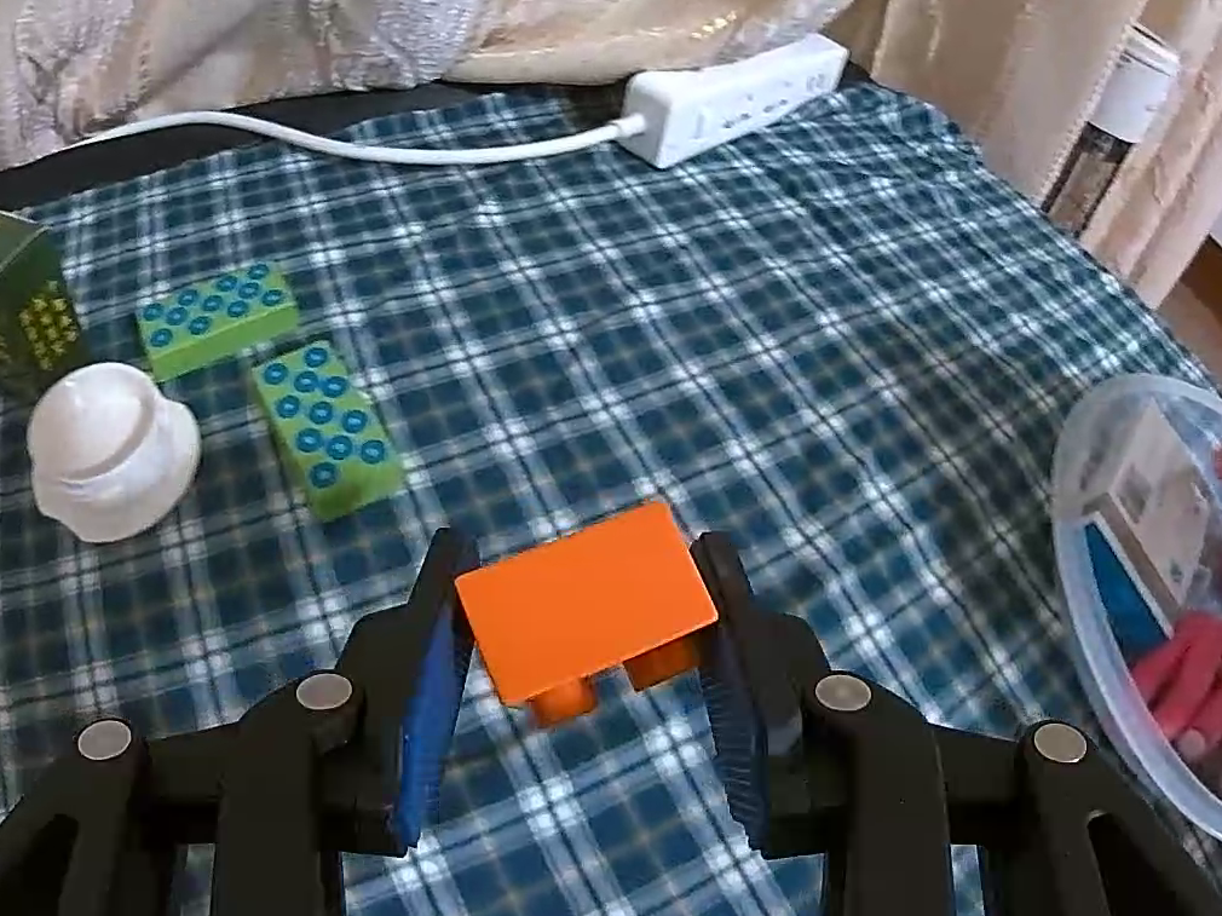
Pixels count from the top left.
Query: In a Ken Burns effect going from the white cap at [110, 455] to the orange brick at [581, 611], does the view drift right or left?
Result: right
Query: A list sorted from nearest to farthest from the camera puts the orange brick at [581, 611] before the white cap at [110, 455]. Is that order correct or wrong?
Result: correct
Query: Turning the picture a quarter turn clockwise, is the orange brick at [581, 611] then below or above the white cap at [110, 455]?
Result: below
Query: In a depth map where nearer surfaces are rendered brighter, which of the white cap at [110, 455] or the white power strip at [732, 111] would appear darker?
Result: the white power strip
